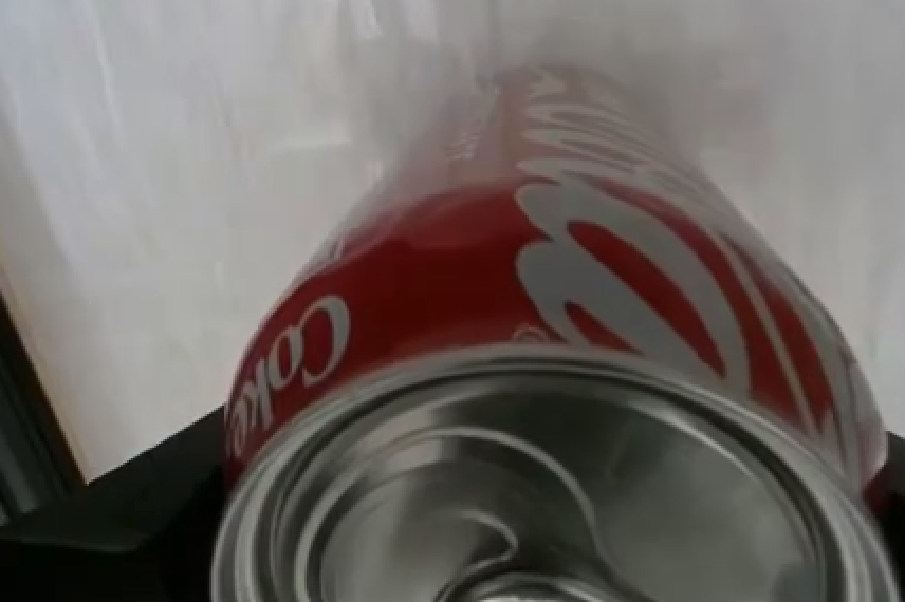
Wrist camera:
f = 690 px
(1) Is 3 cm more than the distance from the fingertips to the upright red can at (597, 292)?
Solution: No.
